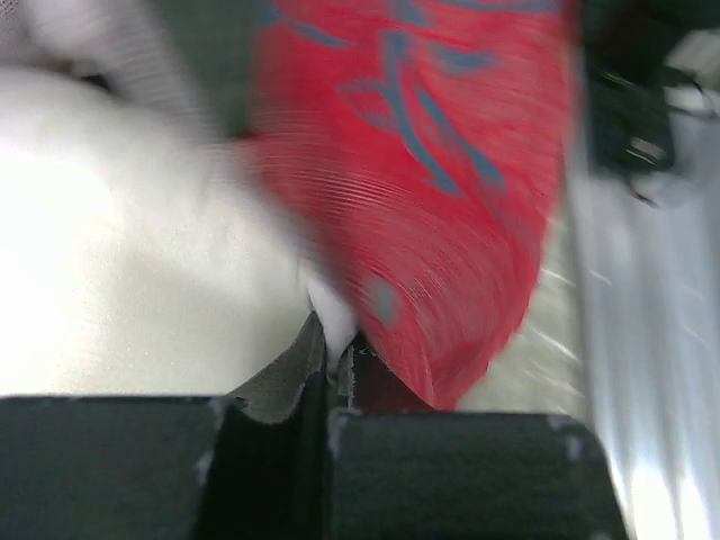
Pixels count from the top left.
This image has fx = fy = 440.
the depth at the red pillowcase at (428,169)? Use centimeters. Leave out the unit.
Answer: 29.8
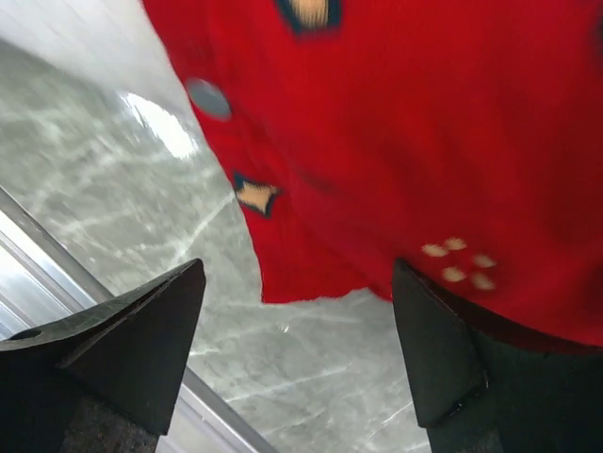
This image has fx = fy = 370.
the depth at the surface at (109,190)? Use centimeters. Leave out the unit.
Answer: 23.1
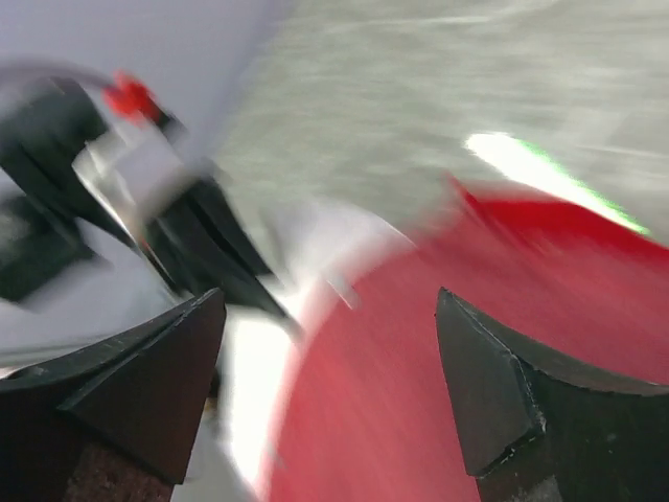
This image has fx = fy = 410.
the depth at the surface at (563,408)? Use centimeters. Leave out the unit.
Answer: 6.2
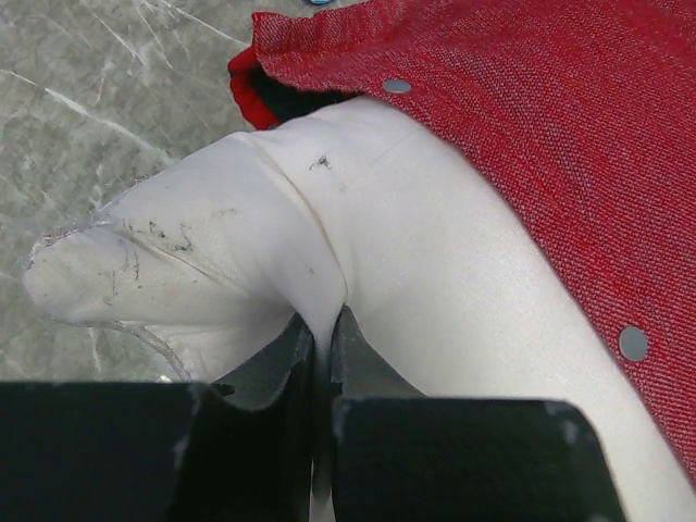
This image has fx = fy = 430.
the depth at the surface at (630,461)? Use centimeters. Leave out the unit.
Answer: 14.3
